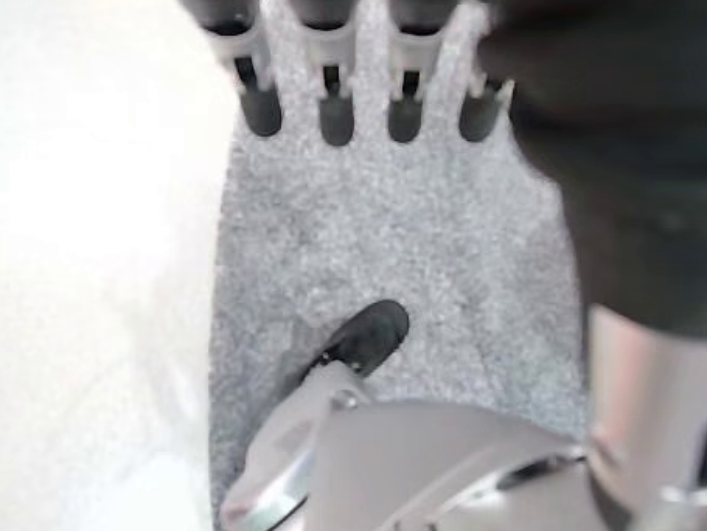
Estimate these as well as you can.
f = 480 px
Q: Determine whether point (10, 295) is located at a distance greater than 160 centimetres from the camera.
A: no
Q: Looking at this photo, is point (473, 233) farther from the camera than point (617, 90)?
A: yes
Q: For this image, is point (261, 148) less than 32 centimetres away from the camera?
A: no
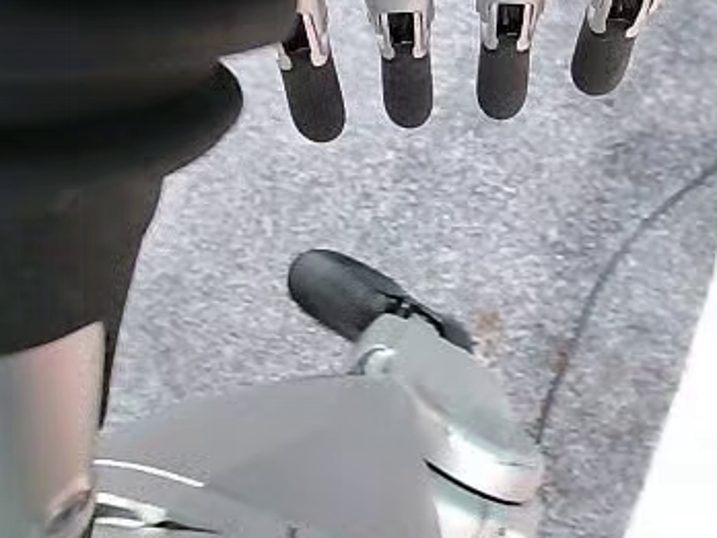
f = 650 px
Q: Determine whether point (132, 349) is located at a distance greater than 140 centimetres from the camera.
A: no
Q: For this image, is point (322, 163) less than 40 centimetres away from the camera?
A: no
